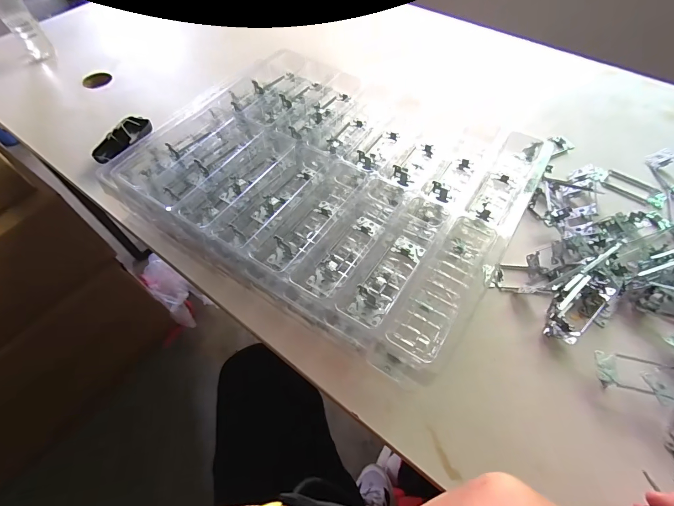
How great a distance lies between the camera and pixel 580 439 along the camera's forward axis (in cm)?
35.3

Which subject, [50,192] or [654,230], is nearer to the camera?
[654,230]

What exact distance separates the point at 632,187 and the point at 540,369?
0.365 meters

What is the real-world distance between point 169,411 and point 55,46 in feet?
3.825

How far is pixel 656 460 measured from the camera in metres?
0.340

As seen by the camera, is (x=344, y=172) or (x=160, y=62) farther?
(x=160, y=62)

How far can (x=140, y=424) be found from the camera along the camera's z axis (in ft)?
3.911

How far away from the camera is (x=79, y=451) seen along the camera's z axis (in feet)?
3.450

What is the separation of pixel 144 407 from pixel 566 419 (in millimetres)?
1310

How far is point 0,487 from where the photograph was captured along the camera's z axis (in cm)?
88.1

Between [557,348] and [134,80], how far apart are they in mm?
912

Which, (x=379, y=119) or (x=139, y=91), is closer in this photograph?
(x=379, y=119)

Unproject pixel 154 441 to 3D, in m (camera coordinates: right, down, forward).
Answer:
(-0.654, 0.677, 1.213)

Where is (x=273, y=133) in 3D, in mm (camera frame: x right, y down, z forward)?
(-85, -160, 453)

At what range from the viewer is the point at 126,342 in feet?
3.801

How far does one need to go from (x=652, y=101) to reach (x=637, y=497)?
718 millimetres

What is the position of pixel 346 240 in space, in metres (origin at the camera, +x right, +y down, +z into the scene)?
(0.011, -0.014, 0.383)

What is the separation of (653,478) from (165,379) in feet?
4.359

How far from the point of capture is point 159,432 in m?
1.226

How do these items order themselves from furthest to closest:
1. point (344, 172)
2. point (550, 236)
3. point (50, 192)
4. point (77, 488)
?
point (77, 488) → point (50, 192) → point (550, 236) → point (344, 172)

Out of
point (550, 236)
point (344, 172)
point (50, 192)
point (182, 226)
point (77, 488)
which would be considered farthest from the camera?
point (77, 488)

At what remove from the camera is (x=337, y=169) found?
43.9cm

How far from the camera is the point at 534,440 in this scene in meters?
0.353
